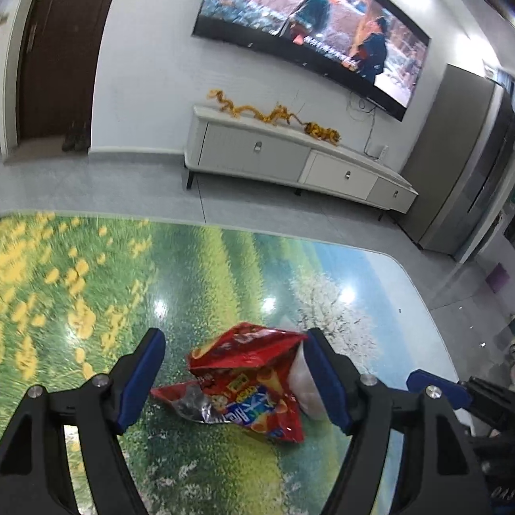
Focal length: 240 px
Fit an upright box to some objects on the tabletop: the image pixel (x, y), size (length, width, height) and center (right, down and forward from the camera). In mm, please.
1. red snack wrapper: [244, 373], [81, 37, 63], [3, 71, 118] mm

